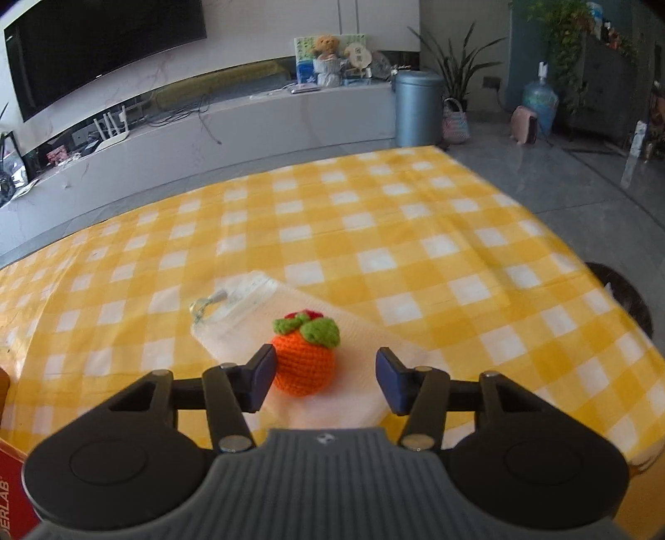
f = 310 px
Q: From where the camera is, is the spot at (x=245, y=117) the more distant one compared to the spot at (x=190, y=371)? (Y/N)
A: Y
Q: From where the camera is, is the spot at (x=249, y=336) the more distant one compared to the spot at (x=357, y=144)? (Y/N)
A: N
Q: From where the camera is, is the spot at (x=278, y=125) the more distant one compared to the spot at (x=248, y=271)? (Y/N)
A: Y
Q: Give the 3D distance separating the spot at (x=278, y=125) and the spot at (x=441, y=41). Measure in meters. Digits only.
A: 1.16
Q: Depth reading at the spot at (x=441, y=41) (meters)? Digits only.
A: 1.37
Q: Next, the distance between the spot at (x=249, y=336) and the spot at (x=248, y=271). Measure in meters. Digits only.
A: 0.07
